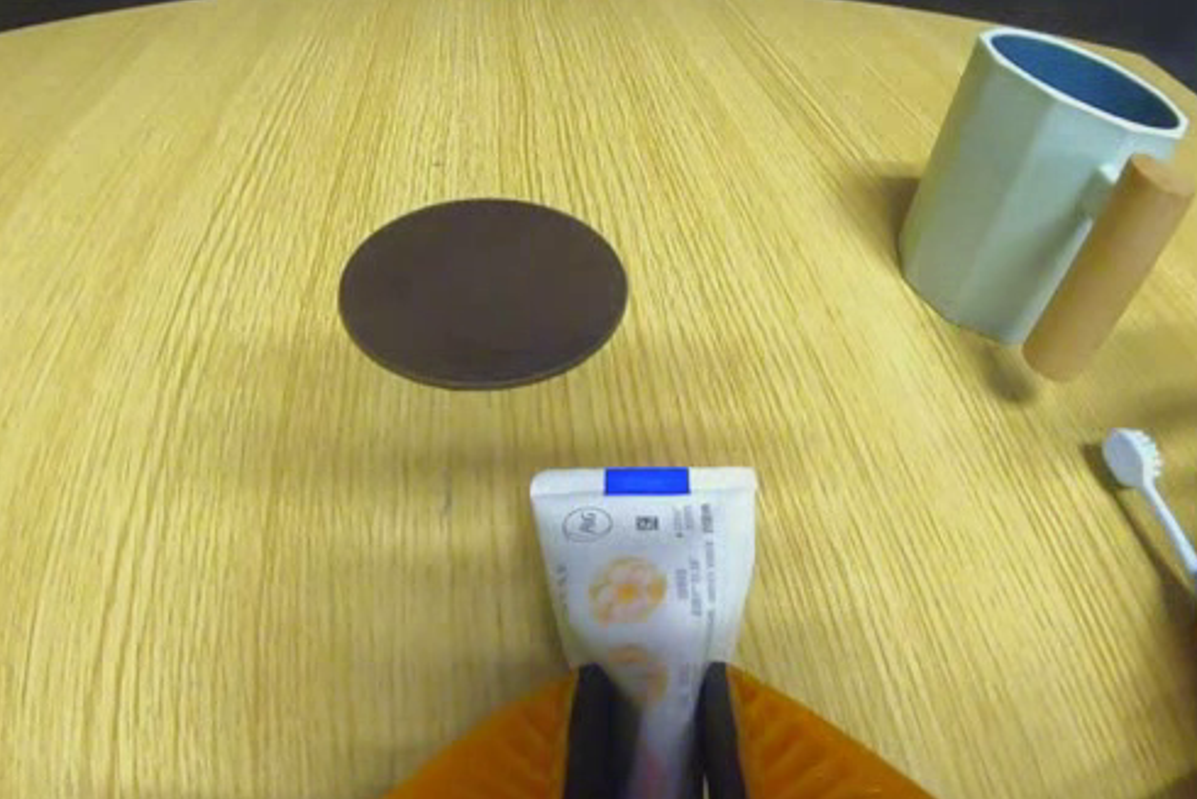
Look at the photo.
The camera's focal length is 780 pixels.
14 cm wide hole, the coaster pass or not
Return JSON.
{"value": true}

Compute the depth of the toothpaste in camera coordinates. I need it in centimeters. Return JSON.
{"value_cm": 13.4}

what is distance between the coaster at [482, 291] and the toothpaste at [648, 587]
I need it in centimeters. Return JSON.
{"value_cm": 14.2}

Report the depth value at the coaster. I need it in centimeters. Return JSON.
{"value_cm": 24.6}

